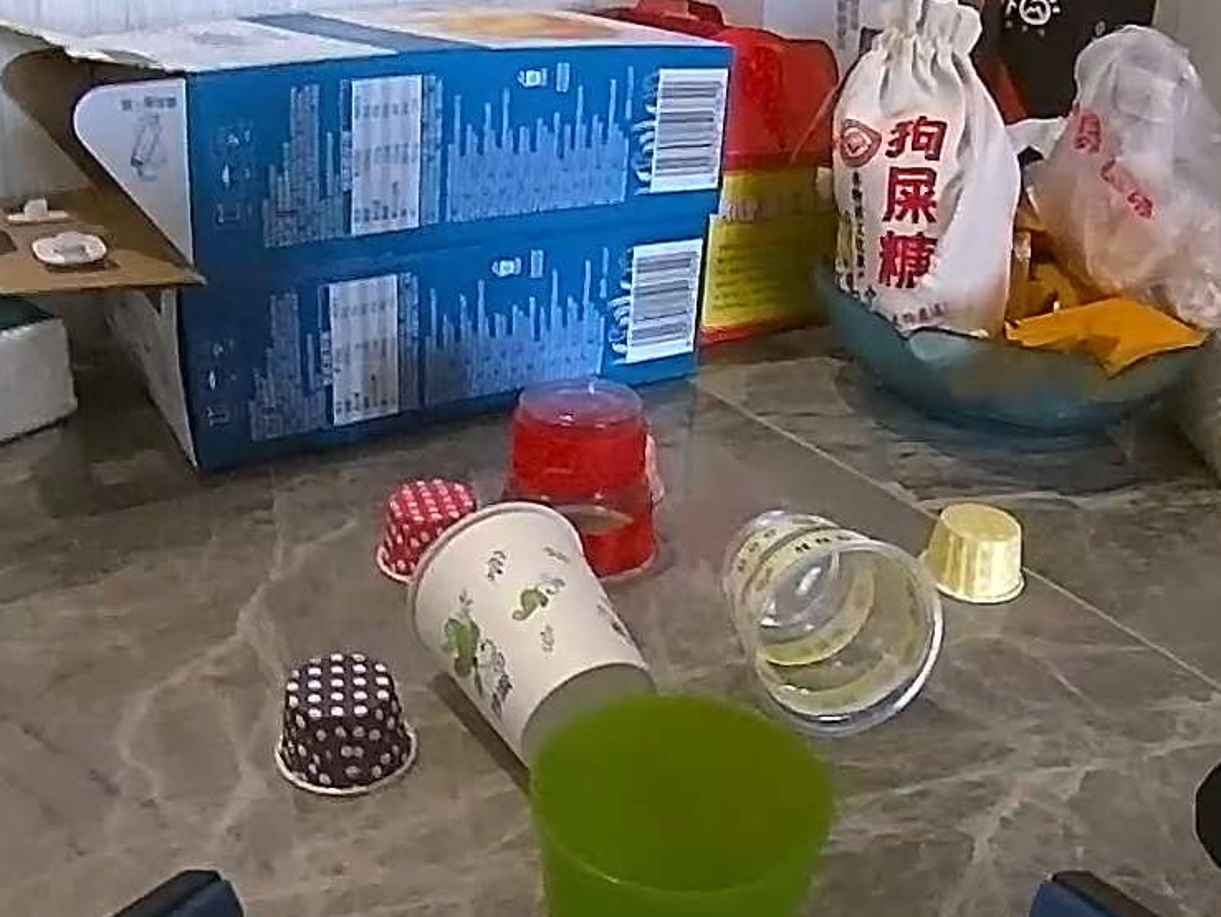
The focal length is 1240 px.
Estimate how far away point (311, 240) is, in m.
0.563
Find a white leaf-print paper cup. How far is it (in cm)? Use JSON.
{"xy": [518, 618], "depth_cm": 40.8}
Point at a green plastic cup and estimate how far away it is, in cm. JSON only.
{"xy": [684, 820], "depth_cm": 32.2}
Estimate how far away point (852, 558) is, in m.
0.435
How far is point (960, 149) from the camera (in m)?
0.623
